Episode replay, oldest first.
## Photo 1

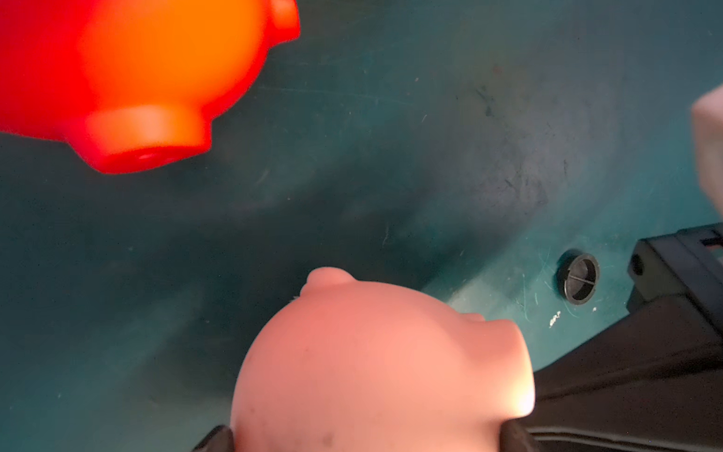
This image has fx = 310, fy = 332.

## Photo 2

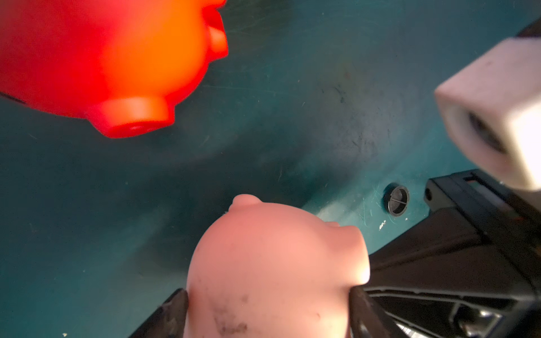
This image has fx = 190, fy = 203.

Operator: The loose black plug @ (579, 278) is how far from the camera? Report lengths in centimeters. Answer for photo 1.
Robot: 21.6
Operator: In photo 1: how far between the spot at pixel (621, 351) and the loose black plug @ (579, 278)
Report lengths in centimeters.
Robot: 12.1
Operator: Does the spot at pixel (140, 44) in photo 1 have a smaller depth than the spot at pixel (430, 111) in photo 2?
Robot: Yep.
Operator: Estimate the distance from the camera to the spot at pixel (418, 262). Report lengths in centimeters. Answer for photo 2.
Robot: 10.8
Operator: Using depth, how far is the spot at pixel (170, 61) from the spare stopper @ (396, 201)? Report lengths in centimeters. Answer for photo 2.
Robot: 24.7
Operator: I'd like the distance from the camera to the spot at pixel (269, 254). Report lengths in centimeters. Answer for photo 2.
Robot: 8.2
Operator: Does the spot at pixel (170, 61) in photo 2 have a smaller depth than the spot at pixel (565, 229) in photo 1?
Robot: Yep.
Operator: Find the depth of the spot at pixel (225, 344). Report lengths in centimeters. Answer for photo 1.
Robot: 14.6
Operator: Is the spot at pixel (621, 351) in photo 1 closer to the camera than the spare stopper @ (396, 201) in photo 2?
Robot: Yep.
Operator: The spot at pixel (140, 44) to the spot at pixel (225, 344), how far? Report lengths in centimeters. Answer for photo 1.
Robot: 11.9
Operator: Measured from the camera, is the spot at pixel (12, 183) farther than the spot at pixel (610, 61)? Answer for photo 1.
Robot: Nope.
